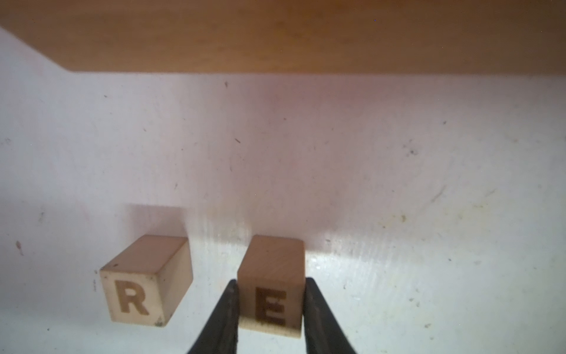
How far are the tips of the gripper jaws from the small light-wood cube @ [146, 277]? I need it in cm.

6.0 cm

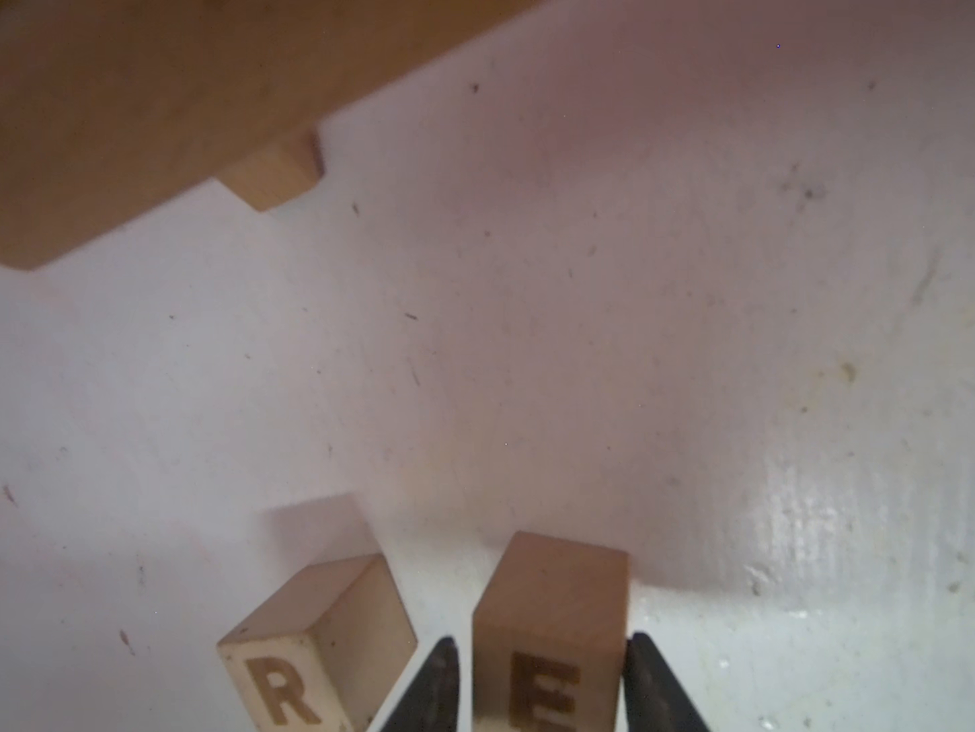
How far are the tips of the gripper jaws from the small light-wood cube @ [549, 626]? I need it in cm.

1.3 cm

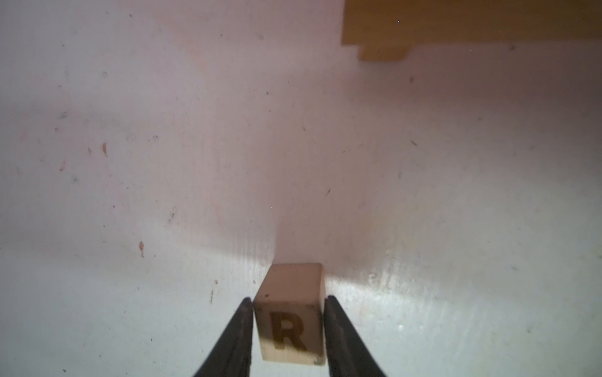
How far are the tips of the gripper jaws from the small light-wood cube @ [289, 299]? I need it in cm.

1.5 cm

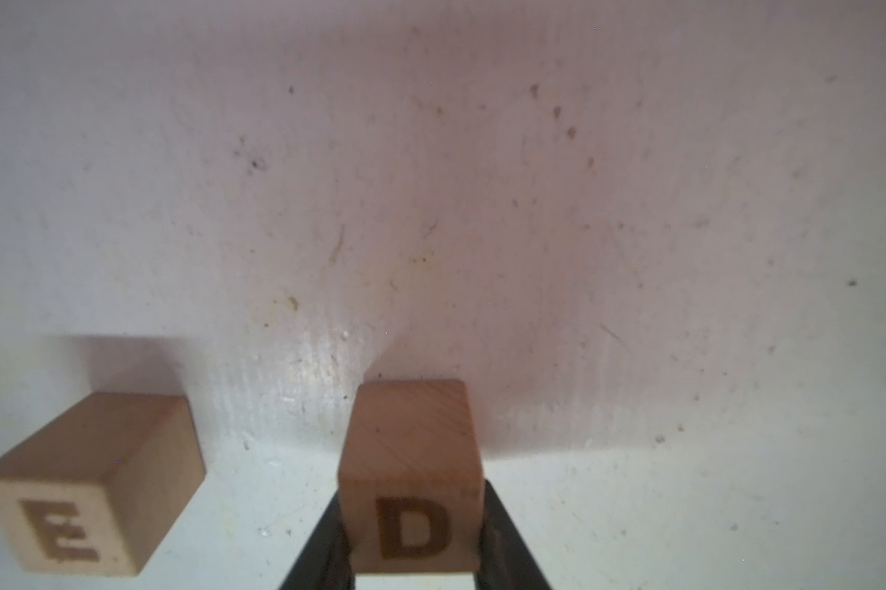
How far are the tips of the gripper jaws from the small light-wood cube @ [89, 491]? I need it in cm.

7.7 cm

